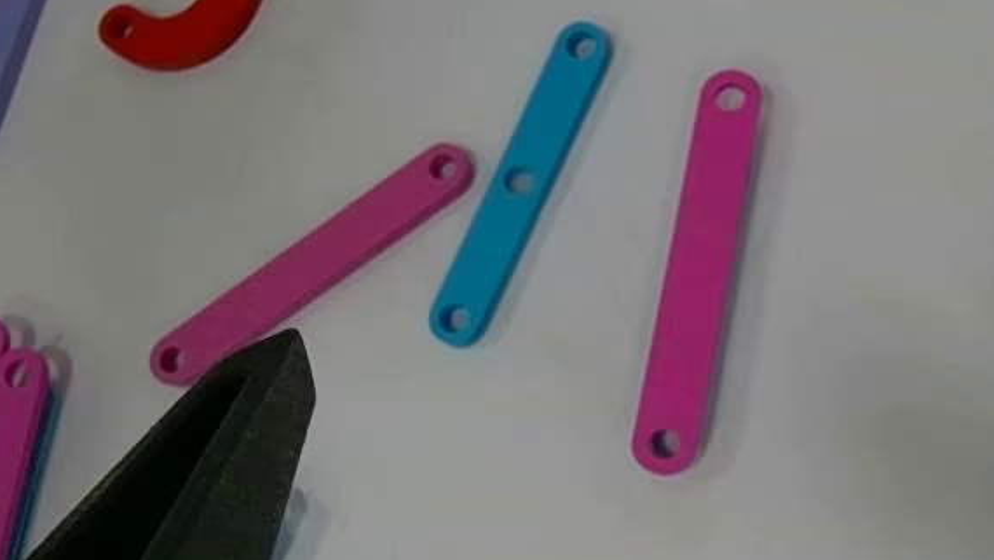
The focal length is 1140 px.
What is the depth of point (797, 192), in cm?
36.9
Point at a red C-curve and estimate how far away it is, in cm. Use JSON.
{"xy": [175, 40], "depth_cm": 41.1}
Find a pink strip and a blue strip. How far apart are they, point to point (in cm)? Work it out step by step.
Pink strip: at (408, 198), depth ≈ 38.3 cm
Blue strip: at (578, 61), depth ≈ 38.3 cm
Difference in the image plane ≈ 7.3 cm
Depth difference = 38.3 - 38.3 = 0.0 cm
Straight-line distance = √(difference in the image plane² + depth difference²) = √(7.3² + 0.0²) = 7.3 cm
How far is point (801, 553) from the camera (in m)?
0.345
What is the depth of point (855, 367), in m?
0.355
